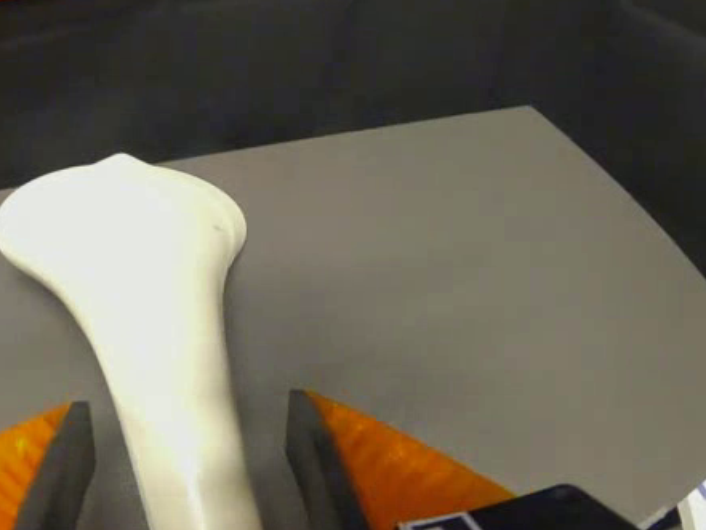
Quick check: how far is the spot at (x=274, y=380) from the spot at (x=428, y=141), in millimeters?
roughly 191 millimeters

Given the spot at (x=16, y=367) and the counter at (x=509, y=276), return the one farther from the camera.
the counter at (x=509, y=276)

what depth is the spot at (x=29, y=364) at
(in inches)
roughly 7.3 inches

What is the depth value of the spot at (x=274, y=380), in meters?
roughly 0.193 meters

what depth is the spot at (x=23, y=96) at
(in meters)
roughly 0.583 meters

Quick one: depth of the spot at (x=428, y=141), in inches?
roughly 12.1 inches

